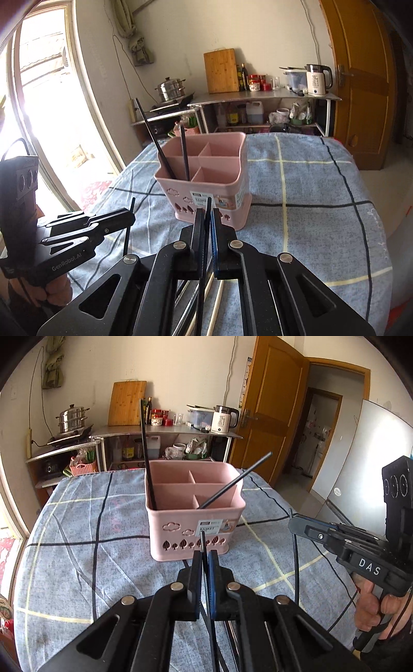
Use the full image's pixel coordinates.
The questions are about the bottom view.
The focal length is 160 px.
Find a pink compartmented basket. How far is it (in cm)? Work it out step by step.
Pixel: (194, 517)
Endpoints: (146, 511), (245, 508)
Span in pixels = sqrt((245 - 146)^2 + (511 - 508)^2) = 99 px
True span ≈ 13.9 cm
Depth = focal length * true span / span in pixels = 160 * 13.9 / 99 = 22.5 cm
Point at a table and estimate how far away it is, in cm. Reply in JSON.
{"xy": [77, 543], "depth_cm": 23.6}
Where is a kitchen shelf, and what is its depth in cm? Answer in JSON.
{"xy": [165, 430], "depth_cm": 103.2}
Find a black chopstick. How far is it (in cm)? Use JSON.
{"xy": [203, 541], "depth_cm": 13.8}
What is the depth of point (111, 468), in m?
1.197
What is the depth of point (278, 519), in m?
0.404
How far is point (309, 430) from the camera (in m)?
2.578
